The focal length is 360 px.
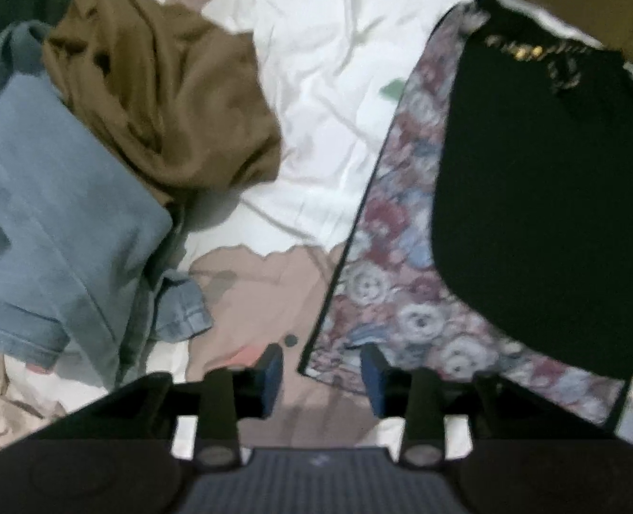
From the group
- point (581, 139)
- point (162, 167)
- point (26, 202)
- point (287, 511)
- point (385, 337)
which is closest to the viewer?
point (287, 511)

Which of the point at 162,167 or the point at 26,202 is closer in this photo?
the point at 26,202

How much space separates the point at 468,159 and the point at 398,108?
0.084m

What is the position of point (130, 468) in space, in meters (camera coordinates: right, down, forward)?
(-0.036, 0.040, 0.050)

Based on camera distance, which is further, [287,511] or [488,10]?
[488,10]

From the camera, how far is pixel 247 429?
0.837 feet

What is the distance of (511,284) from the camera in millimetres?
271

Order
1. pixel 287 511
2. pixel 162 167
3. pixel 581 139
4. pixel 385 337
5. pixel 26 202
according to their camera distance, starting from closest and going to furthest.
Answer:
pixel 287 511 < pixel 26 202 < pixel 162 167 < pixel 385 337 < pixel 581 139

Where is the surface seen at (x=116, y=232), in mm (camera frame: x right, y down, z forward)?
(-131, -17, 200)

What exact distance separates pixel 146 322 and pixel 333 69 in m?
0.310

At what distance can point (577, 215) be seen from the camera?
11.28 inches

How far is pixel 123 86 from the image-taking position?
0.228m

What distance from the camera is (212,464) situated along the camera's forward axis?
0.179ft

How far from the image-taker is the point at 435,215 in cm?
29.2

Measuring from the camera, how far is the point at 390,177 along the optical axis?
0.290m

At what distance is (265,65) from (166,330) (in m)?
0.280

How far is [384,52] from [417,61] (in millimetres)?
39

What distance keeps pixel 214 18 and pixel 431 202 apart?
336 mm

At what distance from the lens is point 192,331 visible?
10.55 inches

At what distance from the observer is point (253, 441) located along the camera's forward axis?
0.828 feet

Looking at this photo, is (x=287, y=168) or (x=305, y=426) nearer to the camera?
(x=305, y=426)

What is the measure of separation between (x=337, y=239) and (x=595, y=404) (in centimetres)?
31.8

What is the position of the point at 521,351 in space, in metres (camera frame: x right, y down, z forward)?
(0.176, 0.080, 0.252)
